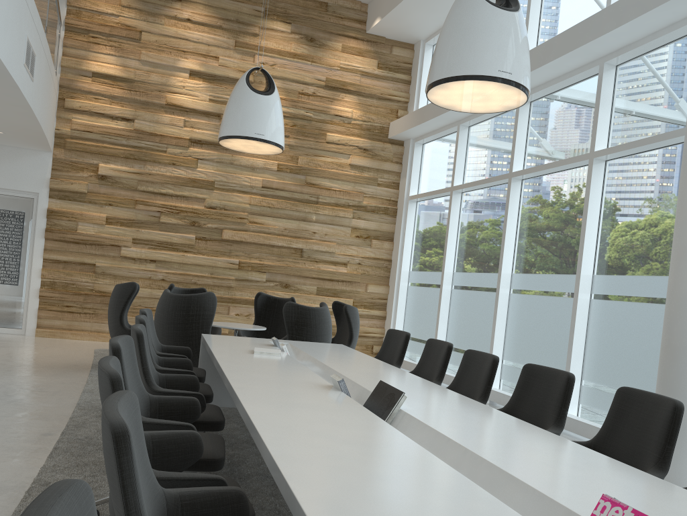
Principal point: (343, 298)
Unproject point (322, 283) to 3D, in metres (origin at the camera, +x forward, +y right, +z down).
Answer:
(11.21, -0.40, -0.29)

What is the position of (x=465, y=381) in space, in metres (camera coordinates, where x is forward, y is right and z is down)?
(4.63, 0.95, 0.64)

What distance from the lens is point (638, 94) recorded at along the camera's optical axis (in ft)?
21.2

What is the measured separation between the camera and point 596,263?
6.84m

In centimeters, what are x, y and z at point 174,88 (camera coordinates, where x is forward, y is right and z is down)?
(1037, -295, -367)

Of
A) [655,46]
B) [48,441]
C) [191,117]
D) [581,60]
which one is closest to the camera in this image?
[48,441]

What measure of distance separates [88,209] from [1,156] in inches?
61.5

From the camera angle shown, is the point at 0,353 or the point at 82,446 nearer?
the point at 82,446

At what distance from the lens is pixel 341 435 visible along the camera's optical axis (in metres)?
2.48

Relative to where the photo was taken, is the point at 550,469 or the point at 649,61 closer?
the point at 550,469

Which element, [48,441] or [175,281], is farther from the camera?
[175,281]

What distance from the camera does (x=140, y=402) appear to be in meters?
3.25

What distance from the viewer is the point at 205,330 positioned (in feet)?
21.3

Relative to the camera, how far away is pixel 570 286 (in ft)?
23.7

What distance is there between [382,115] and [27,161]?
629 cm

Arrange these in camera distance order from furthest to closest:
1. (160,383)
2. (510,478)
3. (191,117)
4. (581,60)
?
(191,117), (581,60), (160,383), (510,478)

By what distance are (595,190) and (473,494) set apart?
5837 mm

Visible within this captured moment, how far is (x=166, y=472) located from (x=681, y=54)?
20.9 feet

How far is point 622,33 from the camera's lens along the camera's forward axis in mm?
6216

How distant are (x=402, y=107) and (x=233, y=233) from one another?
13.3 feet

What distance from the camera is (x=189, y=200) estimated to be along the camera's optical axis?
34.6ft

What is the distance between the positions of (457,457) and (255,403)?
40.2 inches

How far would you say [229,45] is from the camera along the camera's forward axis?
10573 millimetres
